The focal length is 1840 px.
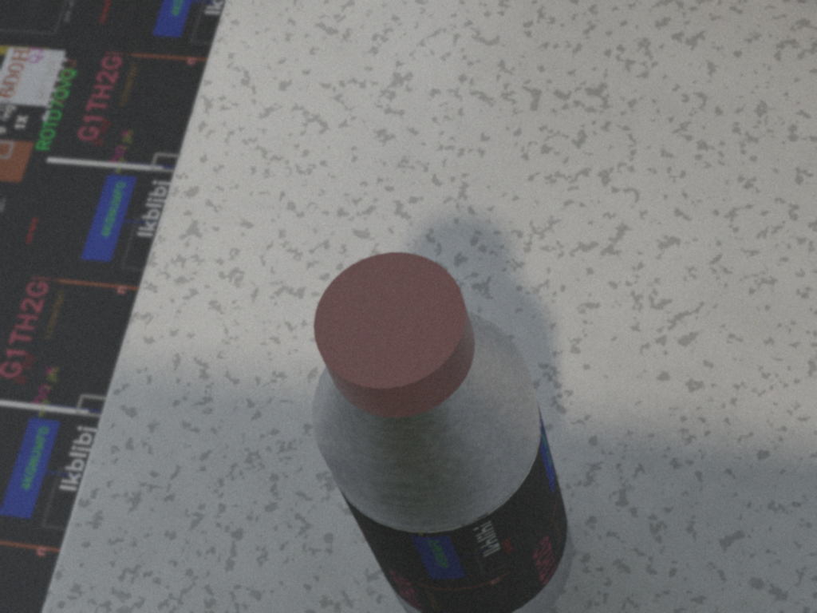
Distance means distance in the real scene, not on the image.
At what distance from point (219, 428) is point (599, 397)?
102mm

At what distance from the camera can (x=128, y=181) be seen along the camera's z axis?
147.9cm

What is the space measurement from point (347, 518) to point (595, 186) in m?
0.117

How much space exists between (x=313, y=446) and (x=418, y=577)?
79mm

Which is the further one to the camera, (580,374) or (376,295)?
(580,374)

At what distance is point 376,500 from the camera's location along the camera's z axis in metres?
0.381

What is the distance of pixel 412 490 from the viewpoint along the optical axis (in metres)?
0.376

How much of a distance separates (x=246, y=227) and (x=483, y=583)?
0.149m

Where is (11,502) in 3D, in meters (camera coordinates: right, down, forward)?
(-0.293, 0.144, 1.357)

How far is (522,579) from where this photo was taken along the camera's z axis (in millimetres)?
428

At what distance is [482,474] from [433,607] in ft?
0.226

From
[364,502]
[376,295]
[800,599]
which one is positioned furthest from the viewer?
[800,599]

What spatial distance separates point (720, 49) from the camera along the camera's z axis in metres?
0.526

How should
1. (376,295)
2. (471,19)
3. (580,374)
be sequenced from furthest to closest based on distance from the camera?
(471,19)
(580,374)
(376,295)

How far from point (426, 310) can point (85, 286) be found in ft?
3.645

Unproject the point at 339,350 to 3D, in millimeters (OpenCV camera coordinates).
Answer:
(-13, 9, 356)

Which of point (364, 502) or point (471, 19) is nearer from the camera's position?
point (364, 502)

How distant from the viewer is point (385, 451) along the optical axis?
14.59 inches

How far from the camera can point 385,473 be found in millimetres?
375

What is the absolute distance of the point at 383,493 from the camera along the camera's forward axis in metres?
0.378

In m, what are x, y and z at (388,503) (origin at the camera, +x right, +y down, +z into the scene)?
(-0.004, 0.041, 0.380)

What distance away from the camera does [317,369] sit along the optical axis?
49.8cm
